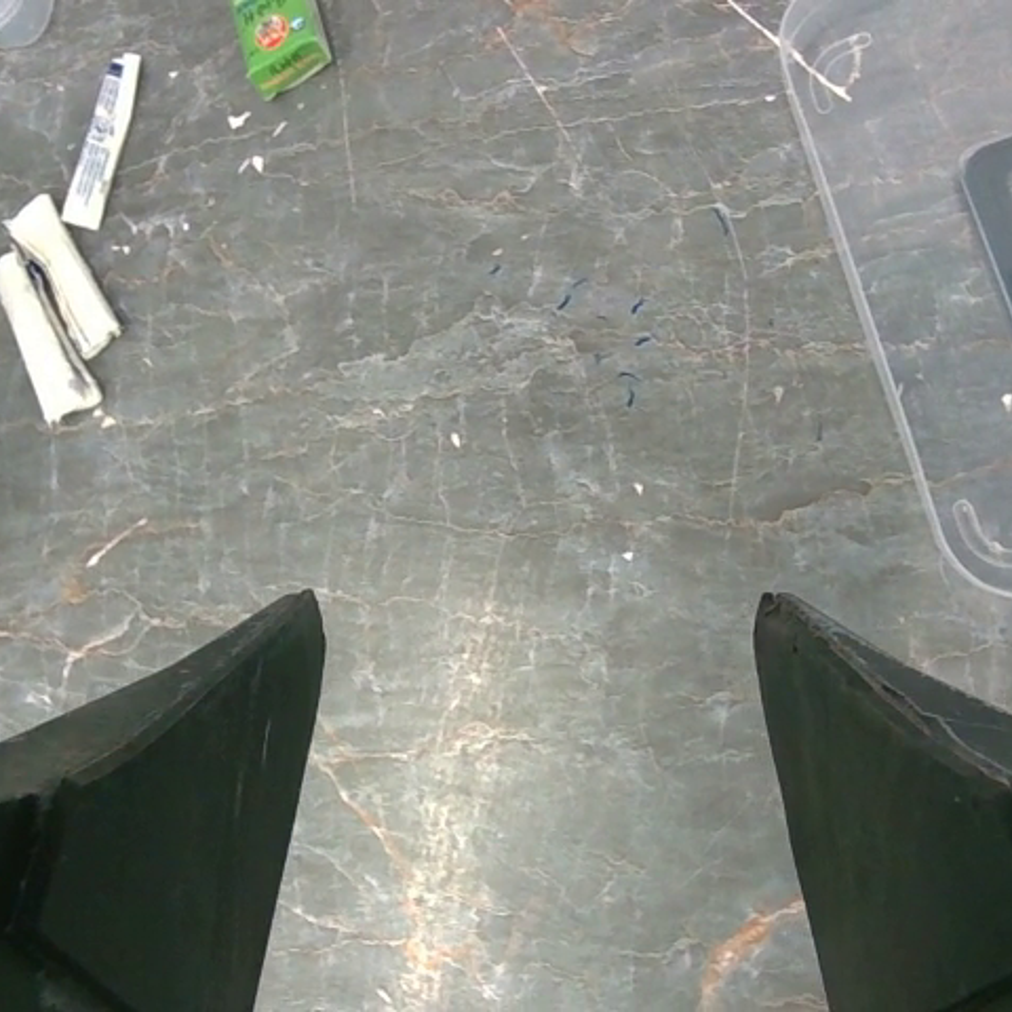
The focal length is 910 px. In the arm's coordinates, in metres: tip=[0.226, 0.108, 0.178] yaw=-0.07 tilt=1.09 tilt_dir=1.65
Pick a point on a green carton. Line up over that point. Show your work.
Green carton: pixel (298, 43)
Spot straight below the gripper: (678, 644)
Offset right in the picture ≈ -0.144 m
Offset up in the picture ≈ 0.244 m
Picture right, in the arm's axes = (cos(yaw), sin(yaw)) = (cos(-0.07), sin(-0.07)) = (0.998, -0.070)
Picture up, in the arm's axes = (-sin(yaw), cos(yaw)) = (0.070, 0.998)
Move = offset right × picture right + offset up × picture up = -0.144 × (0.998, -0.070) + 0.244 × (0.070, 0.998) = (-0.127, 0.254) m
New position = tip + move = (0.226, 0.108) + (-0.127, 0.254) = (0.099, 0.362) m
Length of the move = √((-0.127)² + 0.254²) = 0.284 m
Lined up already (within 0.02 m)? 0.284 ≥ 0.02, so no
